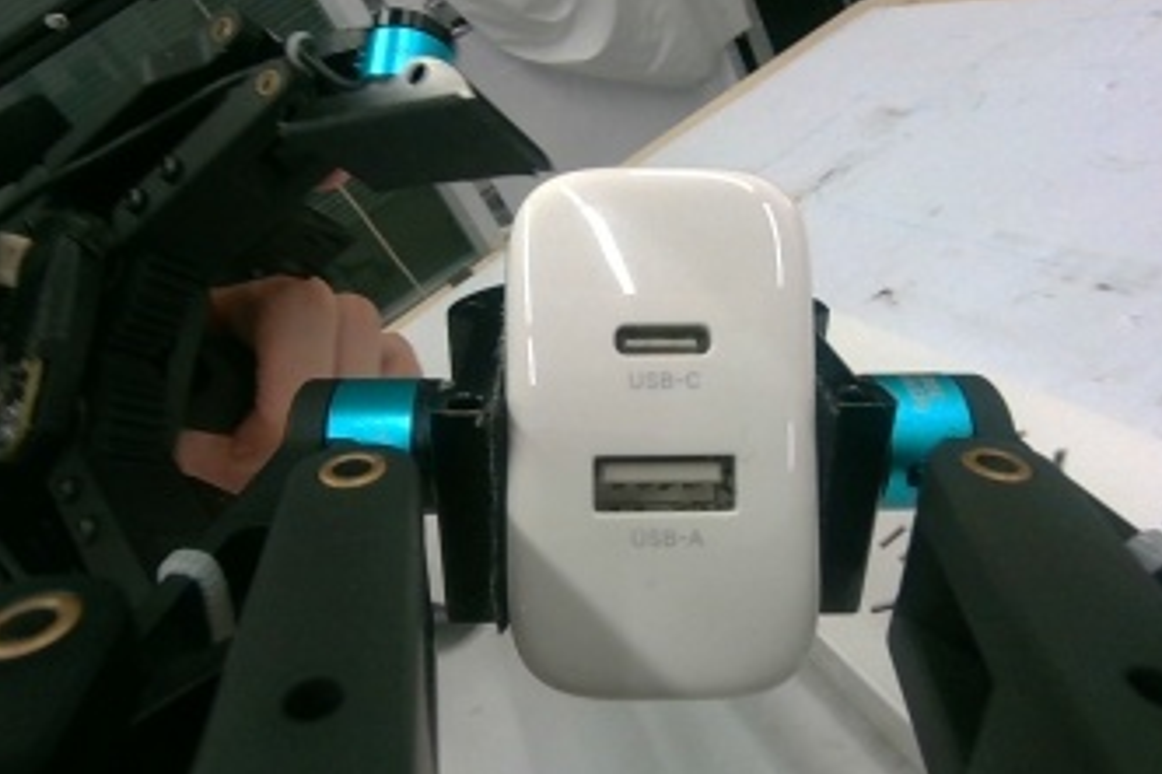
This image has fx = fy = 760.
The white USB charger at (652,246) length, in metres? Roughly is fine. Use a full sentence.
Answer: The longest side of the white USB charger at (652,246) is approximately 0.06 metres.
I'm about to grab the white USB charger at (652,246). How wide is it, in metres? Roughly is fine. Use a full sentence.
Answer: The white USB charger at (652,246) measures 0.03 metres across.
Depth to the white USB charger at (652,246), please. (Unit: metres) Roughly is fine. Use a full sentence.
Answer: Measured from the camera, the white USB charger at (652,246) is 0.09 metres away.
